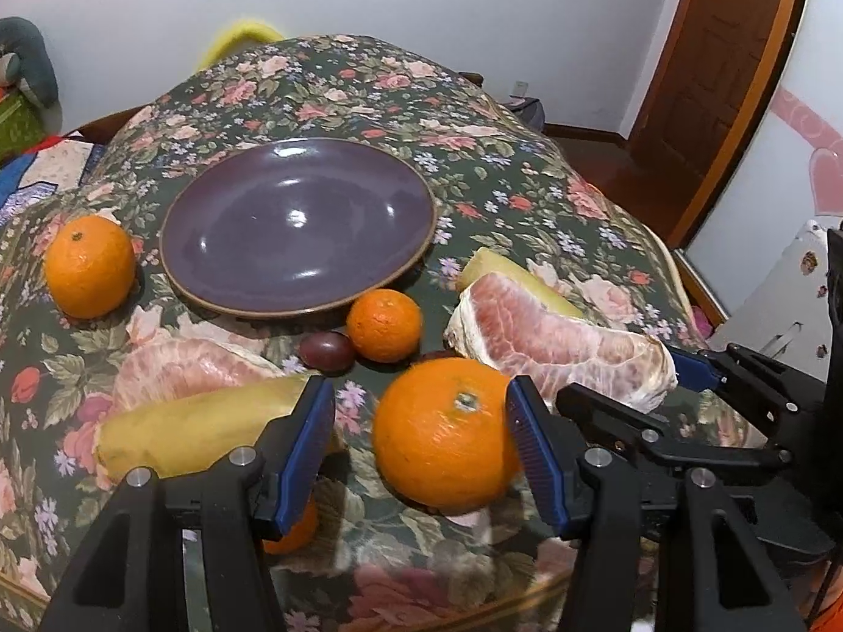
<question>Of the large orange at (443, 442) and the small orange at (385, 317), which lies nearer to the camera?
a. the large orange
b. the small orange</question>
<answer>a. the large orange</answer>
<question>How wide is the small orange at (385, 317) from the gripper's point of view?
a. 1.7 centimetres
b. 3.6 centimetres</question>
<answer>b. 3.6 centimetres</answer>
